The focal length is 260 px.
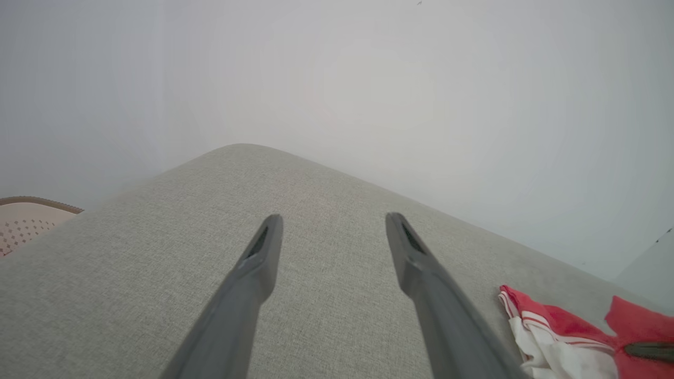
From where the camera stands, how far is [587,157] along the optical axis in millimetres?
562

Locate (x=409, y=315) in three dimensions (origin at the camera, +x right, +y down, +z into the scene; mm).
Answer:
(70, 129, 246)

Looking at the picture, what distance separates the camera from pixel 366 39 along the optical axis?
53.2 centimetres

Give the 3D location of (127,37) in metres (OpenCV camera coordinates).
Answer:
(-0.478, -0.330, 0.561)

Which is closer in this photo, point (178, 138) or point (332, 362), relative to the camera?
point (332, 362)

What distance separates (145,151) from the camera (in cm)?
72.6

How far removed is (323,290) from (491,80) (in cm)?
53.8

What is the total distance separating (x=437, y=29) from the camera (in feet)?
1.644

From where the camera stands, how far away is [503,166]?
0.606 metres

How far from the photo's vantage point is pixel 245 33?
57.0cm

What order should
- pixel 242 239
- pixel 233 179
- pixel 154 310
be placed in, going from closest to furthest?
pixel 154 310 < pixel 242 239 < pixel 233 179

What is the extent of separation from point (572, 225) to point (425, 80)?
545mm

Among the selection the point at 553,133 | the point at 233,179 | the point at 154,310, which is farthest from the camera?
the point at 553,133

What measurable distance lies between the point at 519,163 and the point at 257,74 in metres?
0.653

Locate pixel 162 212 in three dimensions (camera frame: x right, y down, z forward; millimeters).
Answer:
(-193, 35, 282)

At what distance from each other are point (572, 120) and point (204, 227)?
72.5 centimetres

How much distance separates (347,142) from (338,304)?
455 millimetres

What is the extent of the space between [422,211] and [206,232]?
308mm

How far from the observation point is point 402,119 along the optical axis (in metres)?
0.596

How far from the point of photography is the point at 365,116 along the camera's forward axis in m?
0.607

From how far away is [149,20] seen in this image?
1.798 ft

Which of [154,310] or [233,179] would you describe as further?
[233,179]

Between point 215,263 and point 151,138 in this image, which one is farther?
point 151,138
